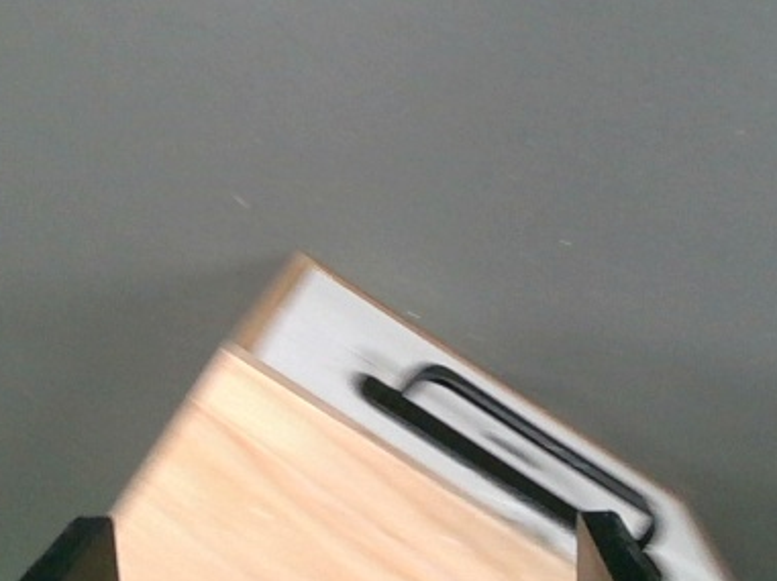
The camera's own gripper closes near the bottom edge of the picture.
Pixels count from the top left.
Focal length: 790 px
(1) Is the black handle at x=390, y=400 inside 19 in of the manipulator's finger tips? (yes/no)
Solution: yes
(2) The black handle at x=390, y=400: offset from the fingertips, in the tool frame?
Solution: 0.2 in right / 1.2 in down / 9.8 in forward
